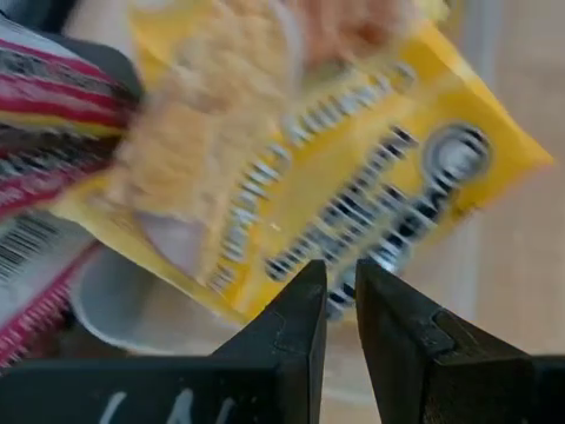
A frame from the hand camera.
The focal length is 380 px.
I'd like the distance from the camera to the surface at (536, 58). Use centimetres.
22.6 cm
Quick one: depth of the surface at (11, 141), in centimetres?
14.2 cm
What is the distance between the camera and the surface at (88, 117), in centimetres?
15.3 cm
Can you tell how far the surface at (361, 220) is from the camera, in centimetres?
11.8 cm
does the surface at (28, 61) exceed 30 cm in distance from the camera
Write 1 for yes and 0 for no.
0
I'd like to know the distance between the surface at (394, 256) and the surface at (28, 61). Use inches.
5.3 in
